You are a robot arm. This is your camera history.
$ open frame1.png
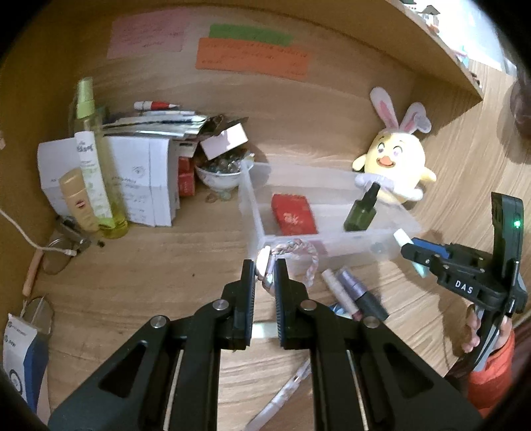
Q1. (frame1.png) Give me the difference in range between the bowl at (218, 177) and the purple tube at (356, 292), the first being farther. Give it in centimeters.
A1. 10.1 centimetres

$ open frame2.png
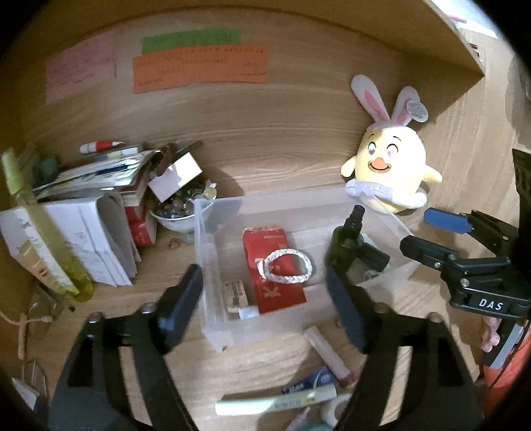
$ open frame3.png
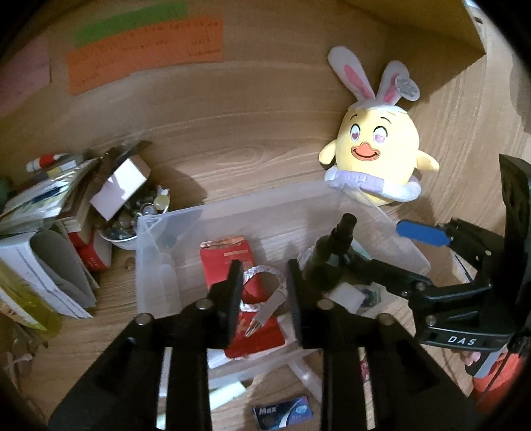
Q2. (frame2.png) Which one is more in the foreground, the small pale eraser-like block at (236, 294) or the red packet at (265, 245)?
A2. The small pale eraser-like block

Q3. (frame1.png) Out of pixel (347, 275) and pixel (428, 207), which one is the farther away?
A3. Pixel (428, 207)

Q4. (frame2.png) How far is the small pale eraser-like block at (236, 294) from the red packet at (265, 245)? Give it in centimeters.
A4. 7.3 centimetres

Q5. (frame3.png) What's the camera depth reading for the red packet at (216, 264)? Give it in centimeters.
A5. 20.2 centimetres

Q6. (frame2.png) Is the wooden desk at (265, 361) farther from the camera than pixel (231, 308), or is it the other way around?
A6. Pixel (231, 308)

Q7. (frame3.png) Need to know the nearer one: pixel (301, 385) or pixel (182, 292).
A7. Pixel (301, 385)

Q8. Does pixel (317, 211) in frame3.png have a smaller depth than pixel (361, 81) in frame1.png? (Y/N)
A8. Y

